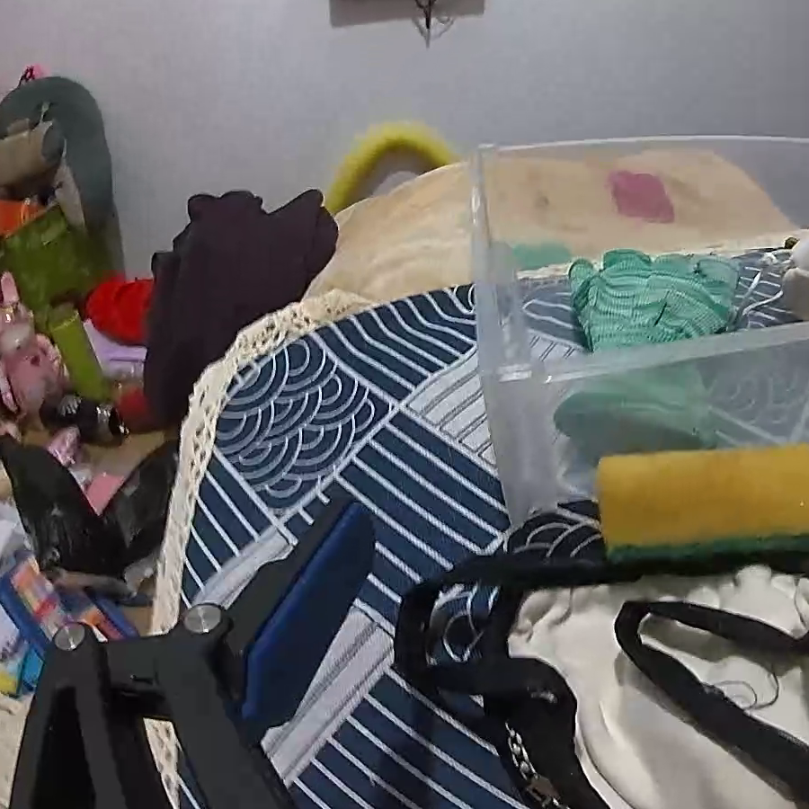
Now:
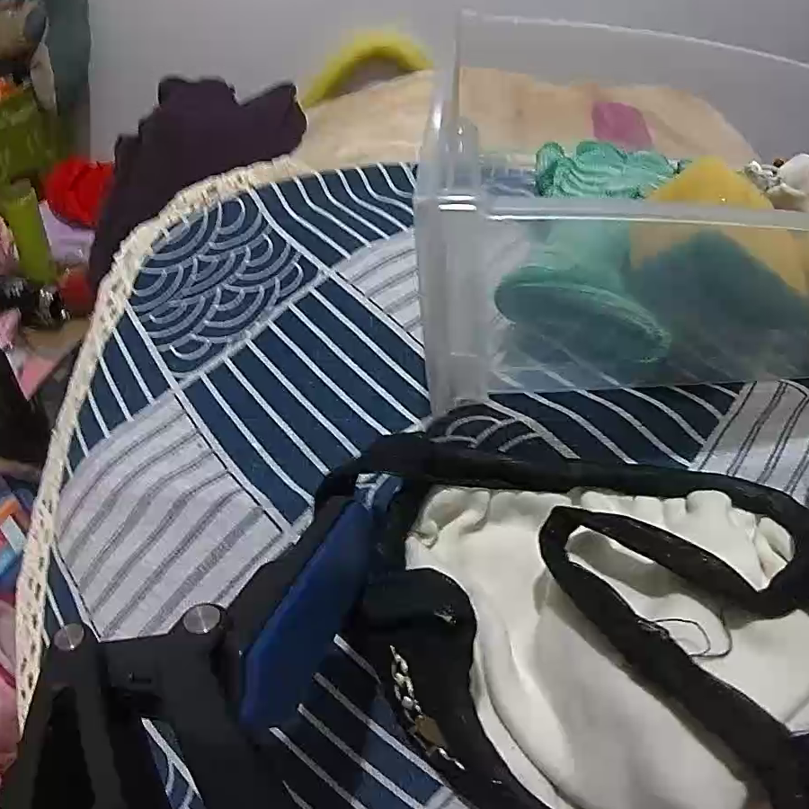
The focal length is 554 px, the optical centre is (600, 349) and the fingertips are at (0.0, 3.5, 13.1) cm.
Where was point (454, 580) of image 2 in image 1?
[550, 664]
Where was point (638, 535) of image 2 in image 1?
[694, 615]
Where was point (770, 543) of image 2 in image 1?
[808, 600]
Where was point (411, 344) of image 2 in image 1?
[484, 467]
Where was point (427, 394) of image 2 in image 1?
[505, 509]
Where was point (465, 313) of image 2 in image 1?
[531, 441]
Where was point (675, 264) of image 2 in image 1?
[707, 375]
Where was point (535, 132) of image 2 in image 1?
[558, 216]
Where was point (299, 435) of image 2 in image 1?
[398, 557]
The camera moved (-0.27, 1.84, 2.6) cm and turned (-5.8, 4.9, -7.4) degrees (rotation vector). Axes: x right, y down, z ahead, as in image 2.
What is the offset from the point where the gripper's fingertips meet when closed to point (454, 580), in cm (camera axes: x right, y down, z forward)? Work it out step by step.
Match in image 1: (550, 664)
Lens distortion: too large to triangulate
Estimated depth ≈ 10.4 cm
Right of the camera ≈ -3.0 cm
Down from the camera ≈ 4.7 cm
Offset = (right, down, depth) - fingertips = (-3.0, 4.7, 10.4) - (0.0, 3.5, 13.1) = (-3.0, 1.2, -2.7) cm
Between the fingers? maybe
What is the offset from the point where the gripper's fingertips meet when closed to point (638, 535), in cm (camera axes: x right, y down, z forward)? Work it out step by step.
Match in image 1: (694, 615)
Lens distortion: too large to triangulate
Estimated depth ≈ 11.4 cm
Right of the camera ≈ 0.8 cm
Down from the camera ≈ 4.0 cm
Offset = (right, down, depth) - fingertips = (0.8, 4.0, 11.4) - (0.0, 3.5, 13.1) = (0.8, 0.5, -1.7) cm
Between the fingers? yes
